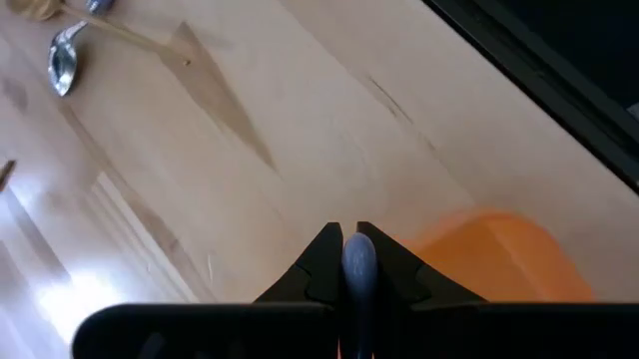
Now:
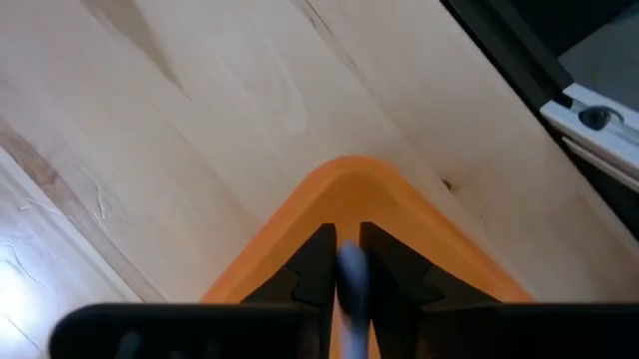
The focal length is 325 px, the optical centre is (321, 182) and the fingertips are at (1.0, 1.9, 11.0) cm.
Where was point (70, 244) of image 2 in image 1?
[183, 299]
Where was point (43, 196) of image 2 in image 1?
[166, 261]
